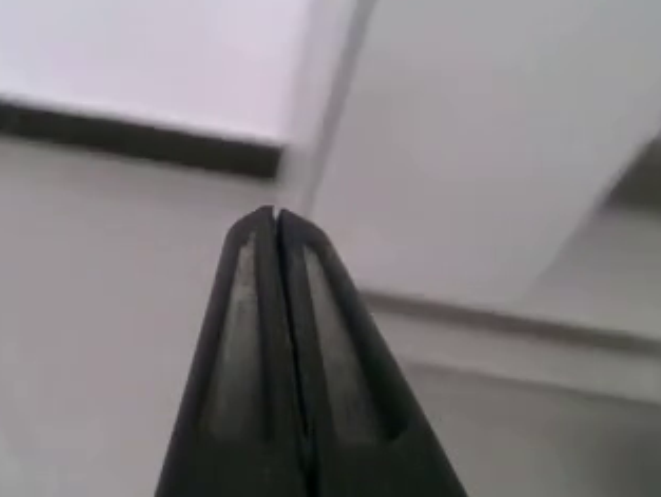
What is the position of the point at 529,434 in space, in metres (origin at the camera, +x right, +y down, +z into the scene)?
(0.248, 0.239, 0.918)

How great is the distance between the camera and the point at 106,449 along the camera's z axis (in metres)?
0.754

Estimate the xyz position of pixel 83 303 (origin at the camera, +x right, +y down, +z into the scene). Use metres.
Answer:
(-0.324, 0.072, 0.852)

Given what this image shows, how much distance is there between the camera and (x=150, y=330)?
85.7 centimetres

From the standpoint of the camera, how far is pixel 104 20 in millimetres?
847

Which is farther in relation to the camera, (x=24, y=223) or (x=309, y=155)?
(x=24, y=223)

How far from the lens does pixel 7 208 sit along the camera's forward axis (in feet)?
2.957

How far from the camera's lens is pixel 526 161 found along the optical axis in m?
0.659

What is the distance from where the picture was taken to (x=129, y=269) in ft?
2.945

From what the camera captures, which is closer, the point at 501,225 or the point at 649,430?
the point at 501,225

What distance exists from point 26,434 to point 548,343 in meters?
0.685

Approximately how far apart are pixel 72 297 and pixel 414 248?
17.30 inches

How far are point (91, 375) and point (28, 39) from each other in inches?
17.80

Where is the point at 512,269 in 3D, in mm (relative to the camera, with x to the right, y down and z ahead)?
(191, 24, 782)

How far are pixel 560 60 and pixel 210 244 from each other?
0.522m

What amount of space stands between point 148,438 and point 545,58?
0.570m

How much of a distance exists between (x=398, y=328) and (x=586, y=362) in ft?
0.854

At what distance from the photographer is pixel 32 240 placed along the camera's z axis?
88.4 cm

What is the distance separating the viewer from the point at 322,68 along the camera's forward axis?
63.9 centimetres

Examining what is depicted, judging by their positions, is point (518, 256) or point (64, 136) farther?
point (64, 136)

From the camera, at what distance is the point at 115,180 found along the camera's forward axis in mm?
974
